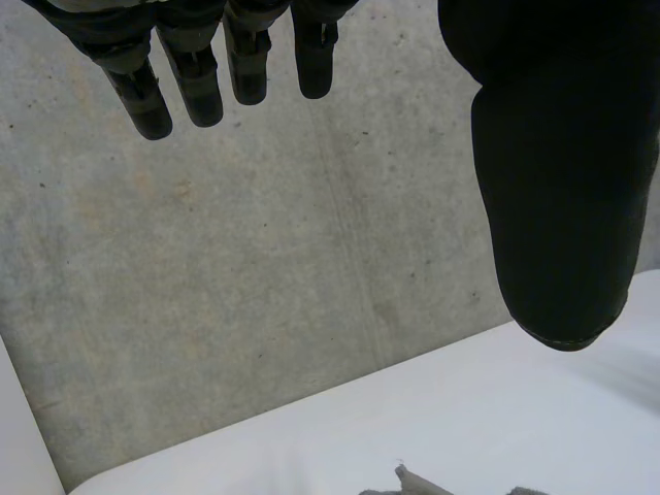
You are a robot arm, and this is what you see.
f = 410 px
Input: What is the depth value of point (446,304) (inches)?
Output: 30.5 in
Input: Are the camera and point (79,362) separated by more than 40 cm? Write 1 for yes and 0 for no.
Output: 1
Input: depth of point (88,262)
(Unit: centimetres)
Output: 63.3 cm
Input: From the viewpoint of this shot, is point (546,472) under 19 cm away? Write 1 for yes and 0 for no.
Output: 0
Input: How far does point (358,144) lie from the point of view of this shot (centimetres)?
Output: 70.9 cm
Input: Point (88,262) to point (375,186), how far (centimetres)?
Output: 49.0 cm
